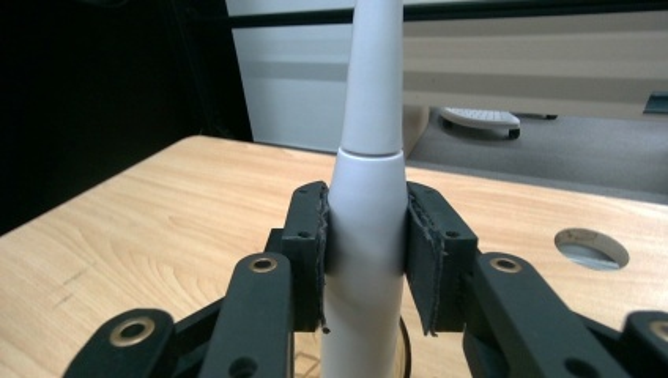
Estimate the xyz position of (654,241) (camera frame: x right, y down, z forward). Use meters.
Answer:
(0.259, 0.043, 0.274)

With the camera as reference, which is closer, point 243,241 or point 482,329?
point 482,329

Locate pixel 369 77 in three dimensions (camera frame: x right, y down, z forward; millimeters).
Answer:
(9, -27, 85)

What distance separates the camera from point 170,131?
4.661 feet

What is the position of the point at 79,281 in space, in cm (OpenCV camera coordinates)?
(-22.7, 8.3, 30.4)

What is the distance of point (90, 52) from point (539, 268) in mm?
1367

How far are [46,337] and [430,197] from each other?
311mm

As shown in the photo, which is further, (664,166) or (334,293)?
(664,166)

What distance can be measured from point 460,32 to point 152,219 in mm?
1102

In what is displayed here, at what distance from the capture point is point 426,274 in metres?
0.082

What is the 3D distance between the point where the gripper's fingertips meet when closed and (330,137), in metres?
1.446

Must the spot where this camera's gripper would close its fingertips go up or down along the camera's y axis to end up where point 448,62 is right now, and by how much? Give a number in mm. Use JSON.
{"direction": "up", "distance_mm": 443}

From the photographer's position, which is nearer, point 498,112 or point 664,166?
point 664,166

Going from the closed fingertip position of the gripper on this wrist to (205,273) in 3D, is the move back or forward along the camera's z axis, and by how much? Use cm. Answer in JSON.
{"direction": "forward", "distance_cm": 18.4}

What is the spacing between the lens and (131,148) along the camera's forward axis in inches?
50.83

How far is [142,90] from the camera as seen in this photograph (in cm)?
127.5

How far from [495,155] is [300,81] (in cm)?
90.6

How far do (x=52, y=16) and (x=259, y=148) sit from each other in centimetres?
99.4

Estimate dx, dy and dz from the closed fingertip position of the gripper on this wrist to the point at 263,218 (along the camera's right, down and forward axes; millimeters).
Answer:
(-81, 24, 243)

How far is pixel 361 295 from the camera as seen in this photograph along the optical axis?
0.314ft

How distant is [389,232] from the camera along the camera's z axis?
0.093m

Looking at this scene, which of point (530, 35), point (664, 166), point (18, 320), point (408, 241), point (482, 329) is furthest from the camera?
point (664, 166)

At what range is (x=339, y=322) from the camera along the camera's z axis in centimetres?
10.3

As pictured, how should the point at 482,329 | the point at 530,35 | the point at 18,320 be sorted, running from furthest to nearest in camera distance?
1. the point at 530,35
2. the point at 18,320
3. the point at 482,329

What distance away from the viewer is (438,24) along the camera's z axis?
3.700ft

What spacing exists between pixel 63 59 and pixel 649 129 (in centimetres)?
231.8

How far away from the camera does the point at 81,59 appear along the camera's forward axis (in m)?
1.087
